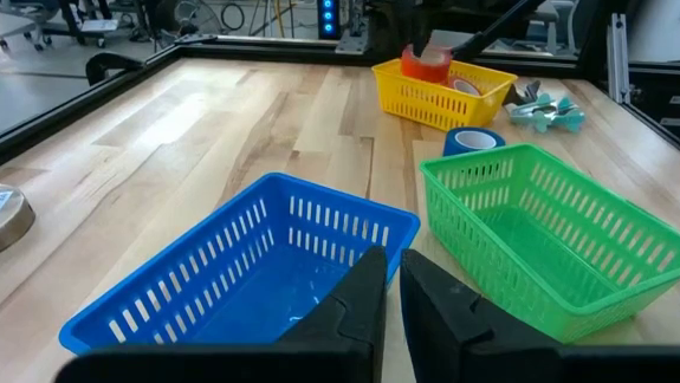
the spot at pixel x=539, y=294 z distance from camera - 198mm
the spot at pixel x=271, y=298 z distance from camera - 257mm
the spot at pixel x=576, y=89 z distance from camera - 645mm
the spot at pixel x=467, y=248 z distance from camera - 264mm
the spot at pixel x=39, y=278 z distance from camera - 274mm
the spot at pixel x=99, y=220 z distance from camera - 328mm
